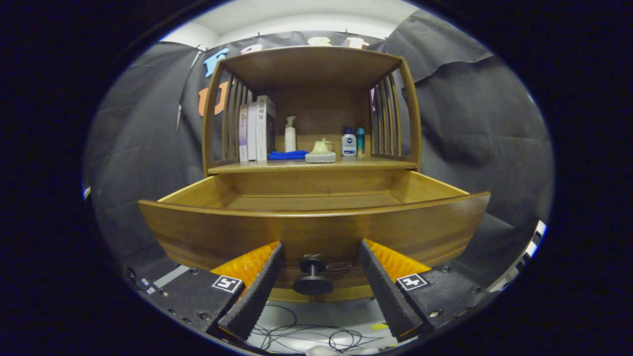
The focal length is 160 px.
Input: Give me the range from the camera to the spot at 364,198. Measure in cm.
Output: 45.4 centimetres
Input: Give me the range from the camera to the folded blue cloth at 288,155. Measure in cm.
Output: 53.2 centimetres
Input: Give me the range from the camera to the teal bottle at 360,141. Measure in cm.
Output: 65.2 centimetres
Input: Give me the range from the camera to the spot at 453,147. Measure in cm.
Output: 57.0 centimetres
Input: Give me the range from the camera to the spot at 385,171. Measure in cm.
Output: 45.8 centimetres
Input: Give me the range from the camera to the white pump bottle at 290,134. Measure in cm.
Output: 60.9 centimetres
